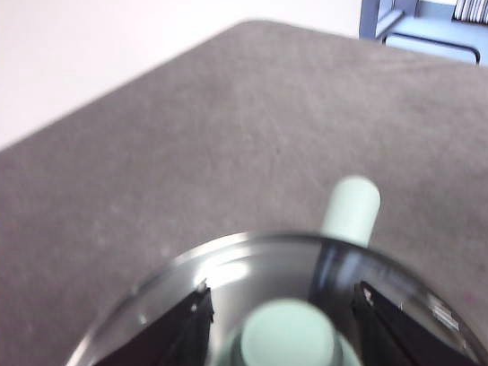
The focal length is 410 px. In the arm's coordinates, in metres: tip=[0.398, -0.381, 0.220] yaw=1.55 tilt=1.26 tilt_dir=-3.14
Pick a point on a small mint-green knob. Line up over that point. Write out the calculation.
Small mint-green knob: at (288, 344)
Going straight down, the gripper lands at: (287, 297)
Error right in the picture: about 0.000 m
Error up in the picture: about -0.014 m
Picture right, in the arm's axes = (cos(yaw), sin(yaw)) = (cos(1.55), sin(1.55)) = (0.021, 1.000)
Picture up, in the arm's axes = (-sin(yaw), cos(yaw)) = (-1.000, 0.021)
Move = error right * picture right + error up * picture up = 0.000 * (0.021, 1.000) + (-0.014) * (-1.000, 0.021) = (0.014, 0.000) m
Goal = tip + move = (0.398, -0.381) + (0.014, 0.000) = (0.412, -0.381) m
Length of the move = sqrt(0.014^2 + 0.000^2) = 0.014 m
Already lined up (within 0.02 m)? 0.014 < 0.02, so yes
